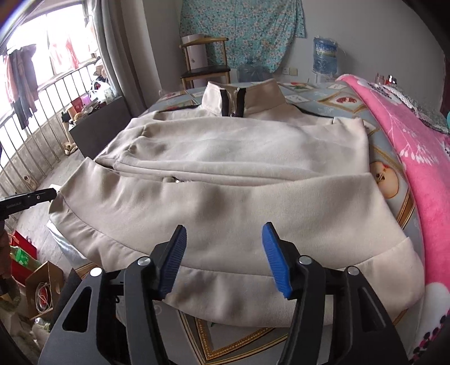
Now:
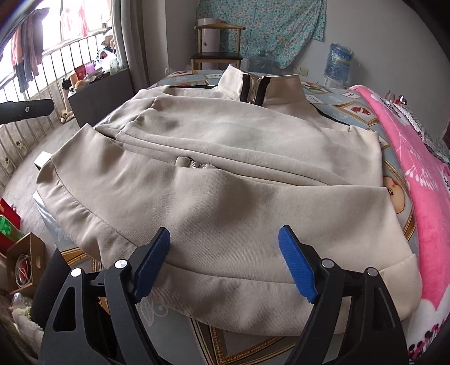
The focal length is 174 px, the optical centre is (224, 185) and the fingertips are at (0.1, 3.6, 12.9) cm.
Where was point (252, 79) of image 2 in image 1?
[229, 93]
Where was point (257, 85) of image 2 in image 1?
[235, 98]
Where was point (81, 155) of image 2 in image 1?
[86, 185]
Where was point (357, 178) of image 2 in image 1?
[340, 169]
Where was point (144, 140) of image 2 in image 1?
[136, 166]
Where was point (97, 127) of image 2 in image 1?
[96, 159]
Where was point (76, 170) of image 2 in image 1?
[82, 199]
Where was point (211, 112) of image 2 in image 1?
[195, 131]
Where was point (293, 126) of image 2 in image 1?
[272, 131]
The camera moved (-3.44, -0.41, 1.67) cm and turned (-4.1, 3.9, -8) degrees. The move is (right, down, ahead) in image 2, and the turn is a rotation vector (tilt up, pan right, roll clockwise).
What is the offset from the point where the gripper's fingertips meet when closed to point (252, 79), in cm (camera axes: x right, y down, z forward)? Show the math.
Match in image 1: (229, 93)
Lens distortion: too large to triangulate
Depth ~ 26.2 cm
Right of the camera ~ 5.1 cm
Down from the camera ~ -18.7 cm
Offset = (right, down, depth) - fingertips = (5.1, -18.7, 26.2) - (0.1, 3.6, 12.9) = (5.0, -22.3, 13.3) cm
Between the fingers? no
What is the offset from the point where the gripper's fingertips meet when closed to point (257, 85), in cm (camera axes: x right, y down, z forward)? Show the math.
Match in image 1: (235, 98)
Lens distortion: too large to triangulate
Depth ~ 26.9 cm
Right of the camera ~ 6.0 cm
Down from the camera ~ -17.9 cm
Offset = (right, down, depth) - fingertips = (6.0, -17.9, 26.9) - (0.1, 3.6, 12.9) = (5.9, -21.5, 14.0) cm
Between the fingers? no
